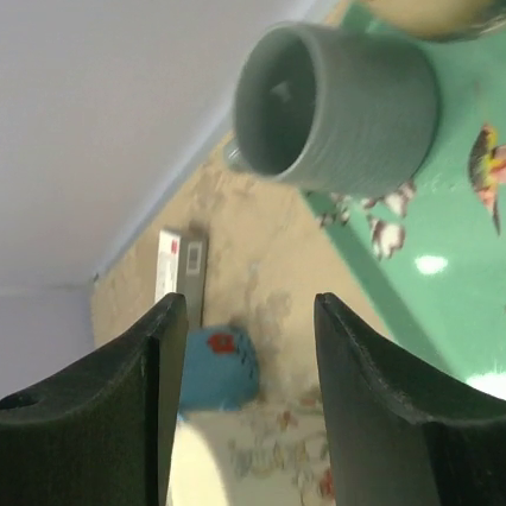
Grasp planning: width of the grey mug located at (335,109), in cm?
12.2 cm.

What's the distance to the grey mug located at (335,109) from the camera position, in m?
0.260 m.

